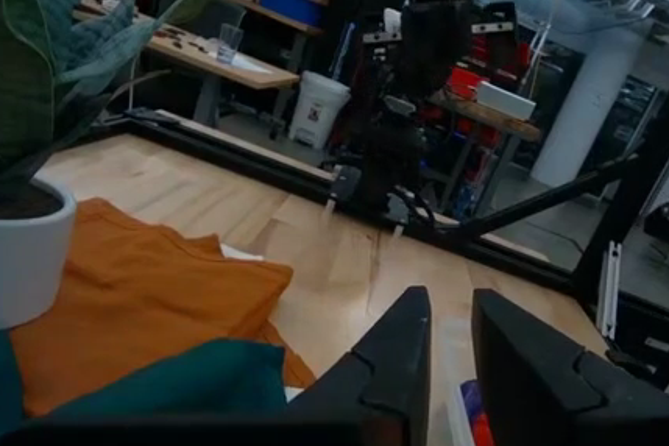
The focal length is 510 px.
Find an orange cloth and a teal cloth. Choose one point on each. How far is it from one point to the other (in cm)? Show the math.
Orange cloth: pixel (158, 297), depth: about 38.0 cm
Teal cloth: pixel (220, 379), depth: about 31.5 cm
Gap across the image: about 8.3 cm
Depth gap = 38.0 - 31.5 = 6.5 cm
Distance = sqrt(gap across the image^2 + depth gap^2) = sqrt(8.3^2 + 6.5^2) = 10.5 cm
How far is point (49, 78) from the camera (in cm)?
25.9
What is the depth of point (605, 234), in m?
0.800
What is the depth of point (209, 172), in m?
0.712
